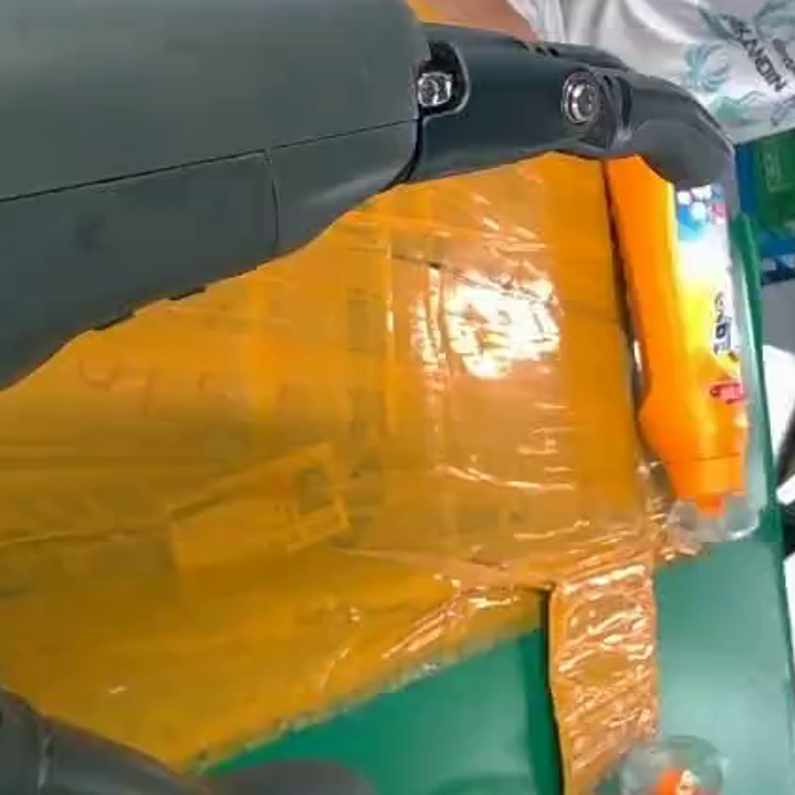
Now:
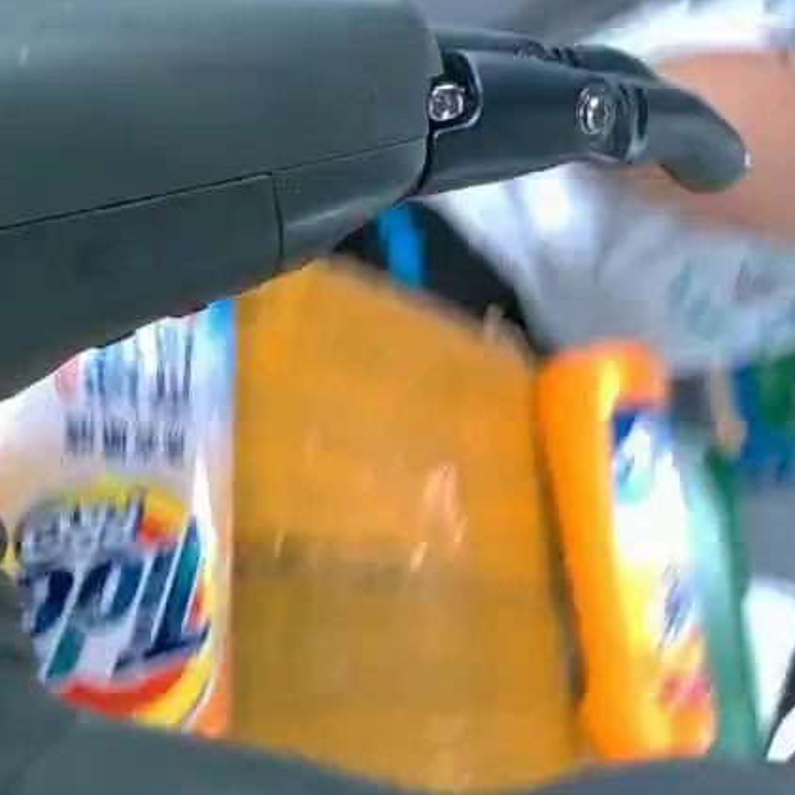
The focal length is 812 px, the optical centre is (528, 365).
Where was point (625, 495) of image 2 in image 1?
[691, 241]
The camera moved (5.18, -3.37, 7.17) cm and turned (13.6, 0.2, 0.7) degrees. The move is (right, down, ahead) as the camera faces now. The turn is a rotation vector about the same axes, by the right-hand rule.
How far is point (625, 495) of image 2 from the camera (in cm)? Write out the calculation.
Same point in image 1: (691, 241)
Lens distortion: small
Without the rotation = (691, 241) rotated by (-13.6, -0.2, -0.7) degrees = (686, 433)
Shift in y = 433 - 495 = -62 px
Pixels from centre = 433 - 365 = 68 px
Depth = (focal length * move down - pixels from centre * move ahead) / shift = (812 * (-3.37) - 68 * 7.17) / (-62) = (-2736.44 - 487.56) / (-62) = -3224 / (-62) = 52.0 cm
